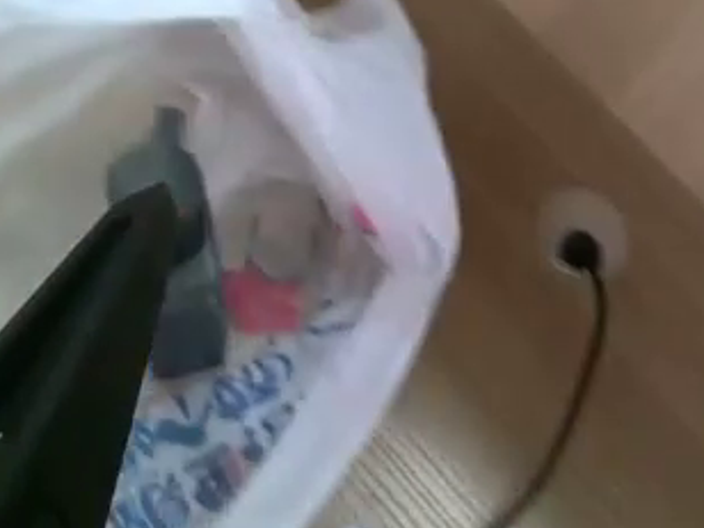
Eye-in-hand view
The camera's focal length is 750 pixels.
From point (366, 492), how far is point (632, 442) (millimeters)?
125 millimetres.
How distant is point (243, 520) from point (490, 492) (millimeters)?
105 millimetres.
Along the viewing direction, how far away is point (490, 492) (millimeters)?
317 millimetres.
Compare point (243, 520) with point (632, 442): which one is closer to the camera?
Point (243, 520).
